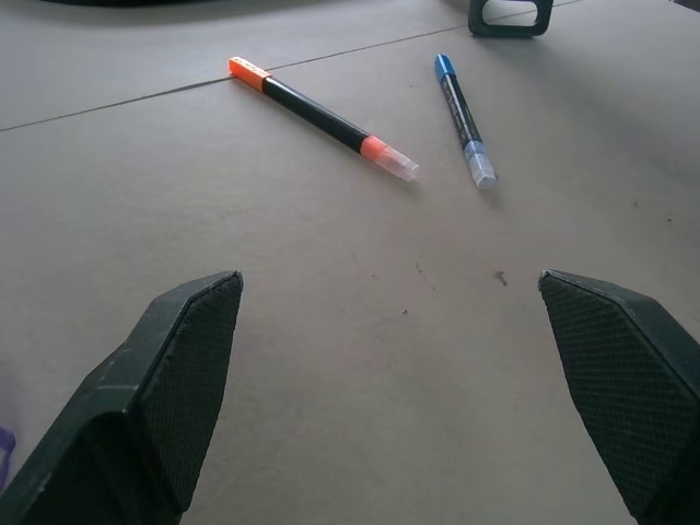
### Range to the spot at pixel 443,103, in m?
0.286

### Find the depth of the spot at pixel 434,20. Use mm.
381

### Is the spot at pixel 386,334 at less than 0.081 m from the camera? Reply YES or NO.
NO.

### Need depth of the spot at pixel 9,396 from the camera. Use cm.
12.5

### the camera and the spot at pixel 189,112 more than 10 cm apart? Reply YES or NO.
YES.

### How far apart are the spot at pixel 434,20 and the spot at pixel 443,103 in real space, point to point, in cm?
14.7

